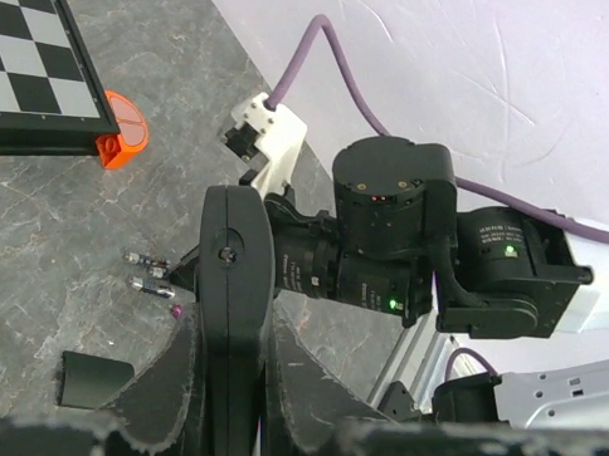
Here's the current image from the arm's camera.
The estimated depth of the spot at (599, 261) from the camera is 13.6 in.
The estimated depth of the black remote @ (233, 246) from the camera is 4.0 in.
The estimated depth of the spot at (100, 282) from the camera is 16.3 in.
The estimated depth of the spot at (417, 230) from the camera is 13.0 in.
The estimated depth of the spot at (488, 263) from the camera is 13.6 in.
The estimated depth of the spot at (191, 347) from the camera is 4.2 in.
